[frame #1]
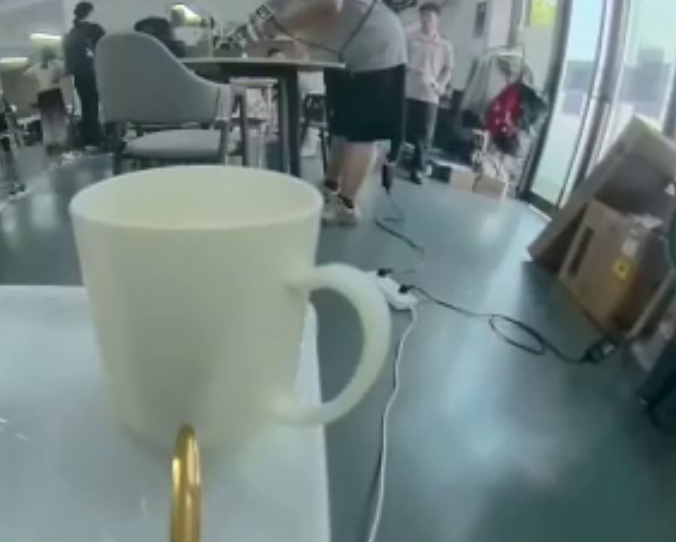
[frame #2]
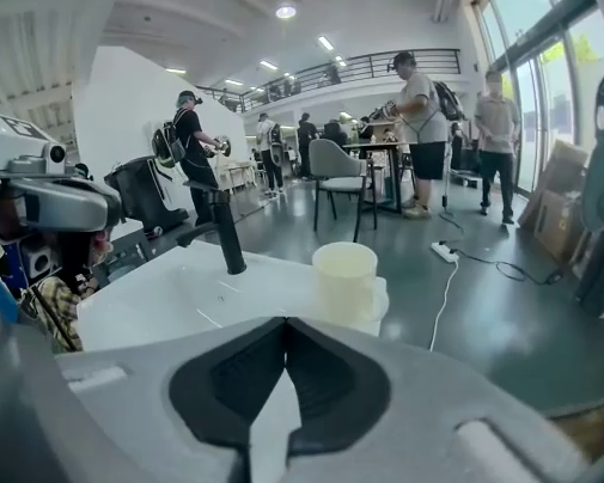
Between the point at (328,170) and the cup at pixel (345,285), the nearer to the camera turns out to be the cup at pixel (345,285).
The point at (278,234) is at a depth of 1.74 m.
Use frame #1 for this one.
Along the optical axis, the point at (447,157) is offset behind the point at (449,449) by 3.68 m.
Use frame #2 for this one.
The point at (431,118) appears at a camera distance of 1.24 m.
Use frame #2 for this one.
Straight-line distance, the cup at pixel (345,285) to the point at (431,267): 1.17 m.
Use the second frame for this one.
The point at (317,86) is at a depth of 4.47 m.
